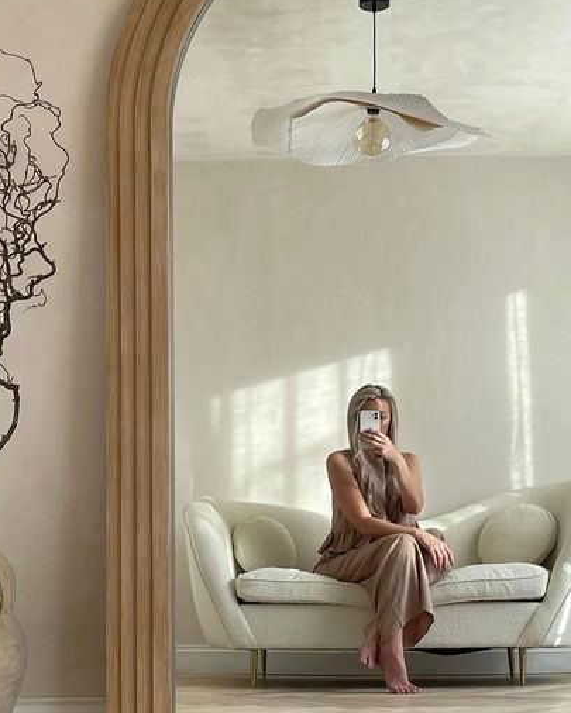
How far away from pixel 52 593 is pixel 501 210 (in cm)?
135

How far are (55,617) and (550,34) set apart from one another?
174 cm

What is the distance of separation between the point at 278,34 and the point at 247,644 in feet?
4.41

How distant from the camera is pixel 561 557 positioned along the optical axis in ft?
8.50

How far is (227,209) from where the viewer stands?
2654 millimetres

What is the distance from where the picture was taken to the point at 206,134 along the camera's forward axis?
8.74ft

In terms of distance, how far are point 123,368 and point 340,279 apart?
0.51m

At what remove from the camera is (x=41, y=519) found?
281 centimetres

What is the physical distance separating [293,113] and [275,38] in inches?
6.8

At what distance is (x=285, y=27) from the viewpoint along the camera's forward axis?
2643 millimetres

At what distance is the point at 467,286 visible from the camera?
261 cm

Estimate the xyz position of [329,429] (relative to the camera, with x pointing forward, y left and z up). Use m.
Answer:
(2.63, -0.10, -0.16)

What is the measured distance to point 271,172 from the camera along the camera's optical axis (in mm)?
2641

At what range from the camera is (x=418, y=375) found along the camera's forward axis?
2604 millimetres

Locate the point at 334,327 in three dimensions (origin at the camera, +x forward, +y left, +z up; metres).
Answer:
(2.62, -0.11, 0.06)

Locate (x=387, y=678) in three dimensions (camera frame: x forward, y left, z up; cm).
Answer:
(259, -22, -69)

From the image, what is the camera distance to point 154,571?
8.59 ft

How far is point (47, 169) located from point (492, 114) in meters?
1.03
